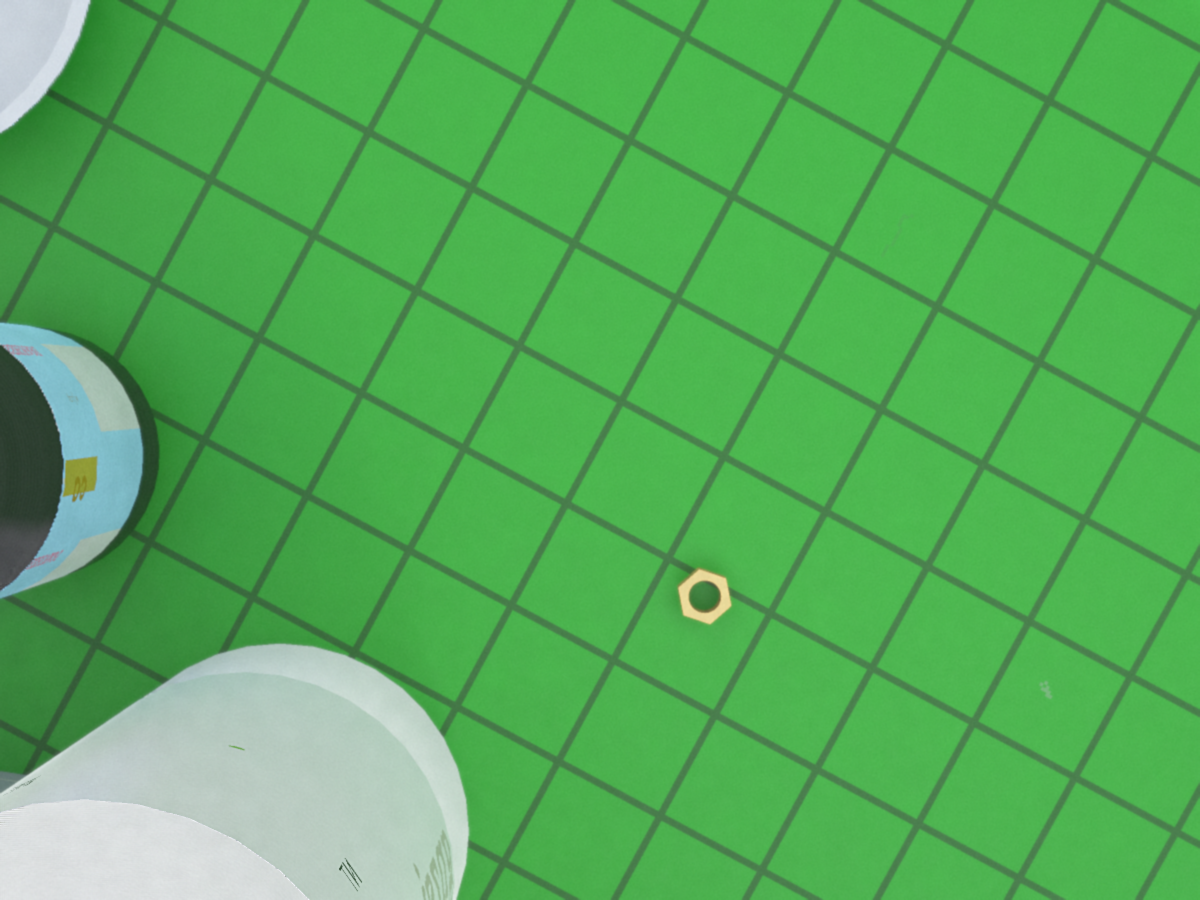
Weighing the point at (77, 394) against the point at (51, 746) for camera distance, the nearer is the point at (77, 394).
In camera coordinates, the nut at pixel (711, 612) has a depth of 390 mm.
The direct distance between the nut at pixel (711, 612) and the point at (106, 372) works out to 127 mm.
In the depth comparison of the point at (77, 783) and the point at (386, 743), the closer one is the point at (77, 783).
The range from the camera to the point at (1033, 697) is 395 mm.
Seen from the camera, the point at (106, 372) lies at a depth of 374 mm.
